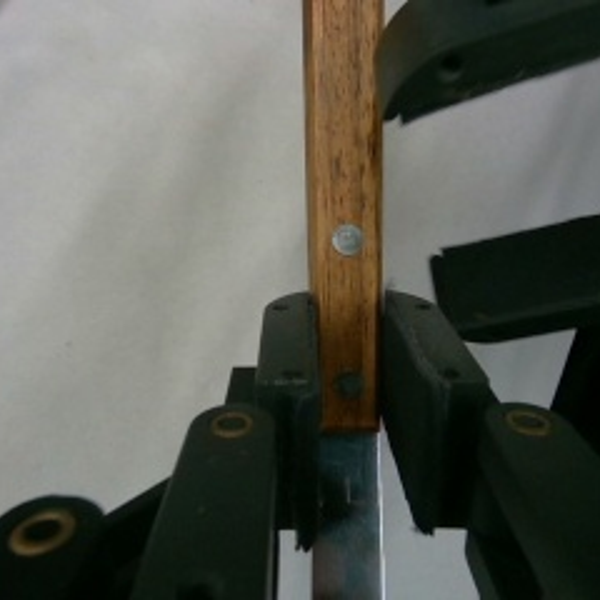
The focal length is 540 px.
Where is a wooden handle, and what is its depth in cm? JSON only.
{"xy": [331, 53], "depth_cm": 8.7}
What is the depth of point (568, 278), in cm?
11.3
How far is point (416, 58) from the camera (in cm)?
7.5
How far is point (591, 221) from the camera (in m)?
0.119
